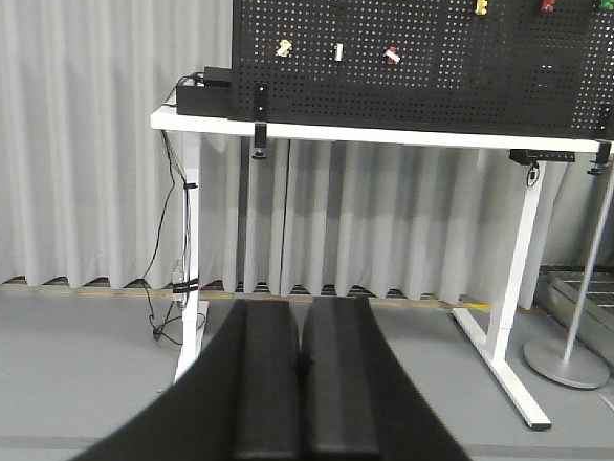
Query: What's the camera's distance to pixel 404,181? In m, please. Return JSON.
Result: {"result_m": 2.06}
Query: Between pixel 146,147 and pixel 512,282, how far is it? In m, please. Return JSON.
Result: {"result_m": 1.38}
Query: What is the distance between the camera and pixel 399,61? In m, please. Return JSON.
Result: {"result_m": 1.20}
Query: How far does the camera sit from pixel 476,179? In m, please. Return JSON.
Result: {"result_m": 2.04}
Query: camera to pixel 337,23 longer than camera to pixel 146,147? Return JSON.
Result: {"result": false}
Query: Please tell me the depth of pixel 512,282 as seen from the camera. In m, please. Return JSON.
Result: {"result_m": 1.73}
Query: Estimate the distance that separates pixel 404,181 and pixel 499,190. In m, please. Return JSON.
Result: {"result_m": 0.38}
